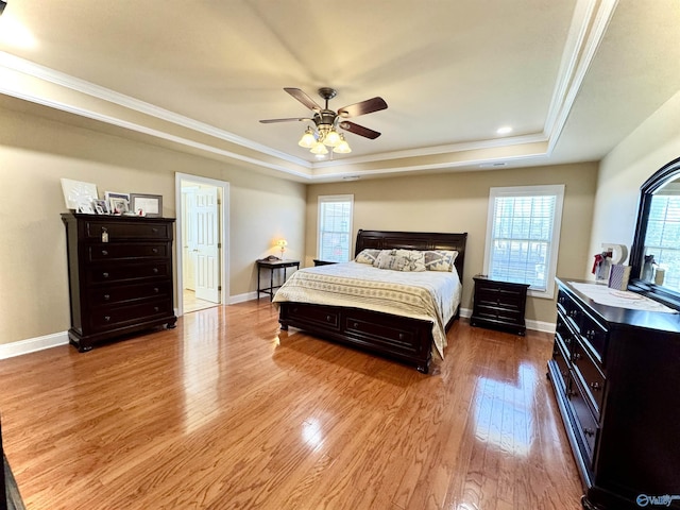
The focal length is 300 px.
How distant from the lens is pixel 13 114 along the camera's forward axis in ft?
9.67

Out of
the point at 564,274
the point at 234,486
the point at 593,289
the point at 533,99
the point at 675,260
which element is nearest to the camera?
the point at 234,486

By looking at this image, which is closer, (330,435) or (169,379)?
(330,435)

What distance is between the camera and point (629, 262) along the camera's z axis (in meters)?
2.47

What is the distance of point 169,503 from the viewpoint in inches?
60.5

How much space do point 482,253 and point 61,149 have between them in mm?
5765

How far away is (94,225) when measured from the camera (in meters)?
3.19

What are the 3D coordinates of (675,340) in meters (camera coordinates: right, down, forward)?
(1.61, 0.41, 1.42)

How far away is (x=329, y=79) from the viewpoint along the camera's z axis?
2.66 metres

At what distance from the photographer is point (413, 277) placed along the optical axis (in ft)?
12.5

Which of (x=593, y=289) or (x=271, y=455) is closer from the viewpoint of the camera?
(x=271, y=455)

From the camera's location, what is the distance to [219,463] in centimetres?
179

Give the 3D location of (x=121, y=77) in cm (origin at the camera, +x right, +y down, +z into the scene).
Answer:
(-204, -166, 276)

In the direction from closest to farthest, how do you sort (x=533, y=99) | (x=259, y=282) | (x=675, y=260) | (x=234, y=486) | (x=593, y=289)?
(x=234, y=486)
(x=675, y=260)
(x=593, y=289)
(x=533, y=99)
(x=259, y=282)

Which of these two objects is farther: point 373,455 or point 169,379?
point 169,379

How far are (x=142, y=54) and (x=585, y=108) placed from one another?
3649 millimetres

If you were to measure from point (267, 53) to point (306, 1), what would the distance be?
630mm

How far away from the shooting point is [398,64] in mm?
2410

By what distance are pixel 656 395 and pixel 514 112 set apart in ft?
9.41

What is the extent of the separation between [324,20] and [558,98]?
2246 millimetres

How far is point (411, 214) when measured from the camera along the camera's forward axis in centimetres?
543

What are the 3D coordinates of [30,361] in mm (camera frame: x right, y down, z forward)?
(-3080, 1062, 2934)

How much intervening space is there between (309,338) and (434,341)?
5.22ft
